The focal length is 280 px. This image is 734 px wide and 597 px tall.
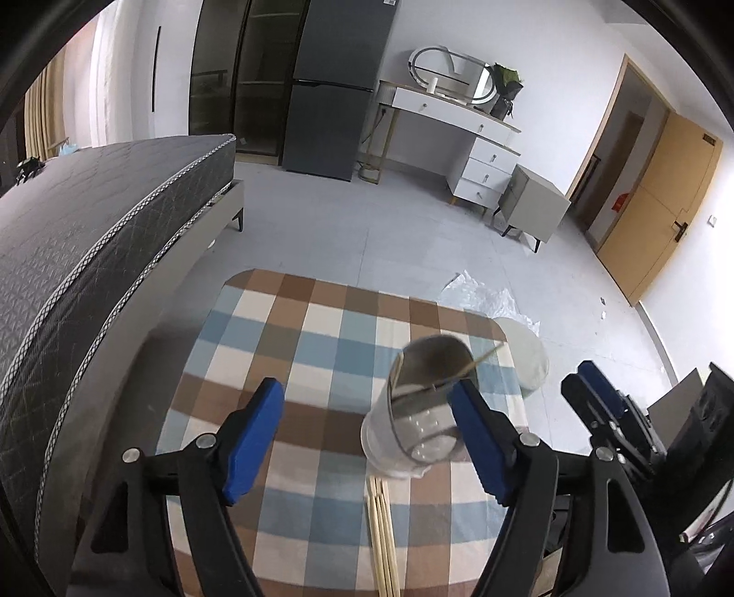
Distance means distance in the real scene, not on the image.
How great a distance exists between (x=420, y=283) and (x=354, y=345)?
2.615ft

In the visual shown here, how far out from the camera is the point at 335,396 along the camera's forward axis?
39.7 centimetres

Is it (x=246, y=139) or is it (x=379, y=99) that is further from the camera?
(x=246, y=139)

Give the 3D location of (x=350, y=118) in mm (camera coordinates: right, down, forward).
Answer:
(-95, -1149, 1379)

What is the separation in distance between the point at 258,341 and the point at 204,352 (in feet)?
0.29

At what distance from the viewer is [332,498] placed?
0.981ft

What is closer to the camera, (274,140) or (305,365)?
(305,365)

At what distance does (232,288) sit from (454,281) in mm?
980

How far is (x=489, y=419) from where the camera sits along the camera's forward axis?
0.09 meters

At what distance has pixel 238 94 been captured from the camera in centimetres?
131.0

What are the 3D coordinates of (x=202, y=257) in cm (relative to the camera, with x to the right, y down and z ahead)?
(-66.0, -22.5, 99.2)

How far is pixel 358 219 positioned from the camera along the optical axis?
1433 millimetres

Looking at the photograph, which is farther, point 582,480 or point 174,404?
point 174,404

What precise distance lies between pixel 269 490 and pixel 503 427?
319 millimetres

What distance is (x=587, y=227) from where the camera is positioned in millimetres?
2914

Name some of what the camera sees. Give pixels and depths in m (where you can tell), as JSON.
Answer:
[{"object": "dark mattress", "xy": [92, 257]}, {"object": "checkered tablecloth", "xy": [285, 349], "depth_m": 0.429}, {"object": "wooden chopstick", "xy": [477, 363]}, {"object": "grey utensil holder", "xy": [425, 404], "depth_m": 0.288}]

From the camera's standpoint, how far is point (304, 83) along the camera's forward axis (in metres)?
1.20

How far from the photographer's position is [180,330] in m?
0.77
